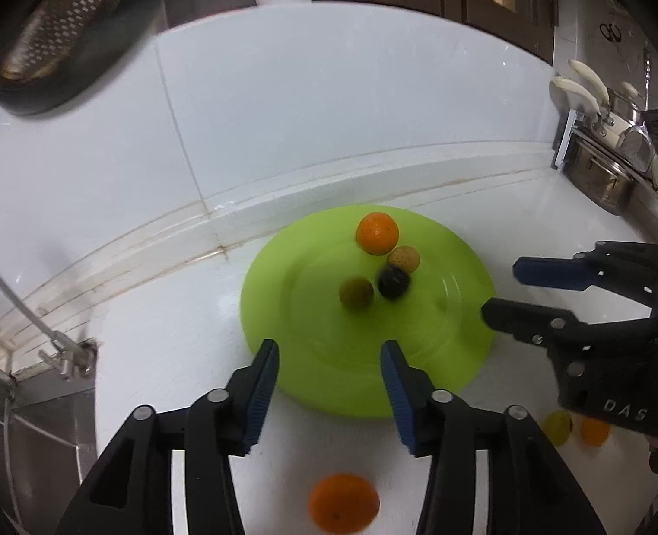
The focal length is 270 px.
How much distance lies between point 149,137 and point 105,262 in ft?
0.507

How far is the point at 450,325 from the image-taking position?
0.192m

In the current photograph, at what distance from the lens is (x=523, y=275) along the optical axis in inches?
5.31

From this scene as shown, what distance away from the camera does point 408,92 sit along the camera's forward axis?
0.812 ft

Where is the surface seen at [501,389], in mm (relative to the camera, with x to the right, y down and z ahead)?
(133, 92, 157)

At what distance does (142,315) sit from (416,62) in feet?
1.341

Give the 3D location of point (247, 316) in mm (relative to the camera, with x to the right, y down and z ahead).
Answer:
(-64, 38, 199)

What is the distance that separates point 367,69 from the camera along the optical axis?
215 millimetres

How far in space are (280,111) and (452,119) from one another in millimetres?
229

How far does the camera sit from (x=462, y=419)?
0.205 feet

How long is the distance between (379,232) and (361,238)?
18 millimetres

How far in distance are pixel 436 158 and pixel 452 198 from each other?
5.9 cm

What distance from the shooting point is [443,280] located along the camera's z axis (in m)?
0.225

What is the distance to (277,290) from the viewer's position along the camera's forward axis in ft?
0.731

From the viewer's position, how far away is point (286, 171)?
0.269 meters

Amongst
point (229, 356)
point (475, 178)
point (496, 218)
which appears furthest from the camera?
point (475, 178)

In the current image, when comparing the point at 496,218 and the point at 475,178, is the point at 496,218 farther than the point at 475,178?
No

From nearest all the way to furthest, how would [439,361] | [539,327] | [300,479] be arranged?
[539,327] → [300,479] → [439,361]

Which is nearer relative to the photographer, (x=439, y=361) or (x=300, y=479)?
(x=300, y=479)

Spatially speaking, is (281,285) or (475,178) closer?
(281,285)

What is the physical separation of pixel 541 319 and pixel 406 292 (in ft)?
0.447

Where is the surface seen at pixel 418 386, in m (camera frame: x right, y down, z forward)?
(0.031, 0.042, 0.083)

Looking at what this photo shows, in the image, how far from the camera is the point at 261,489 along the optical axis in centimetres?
12.5
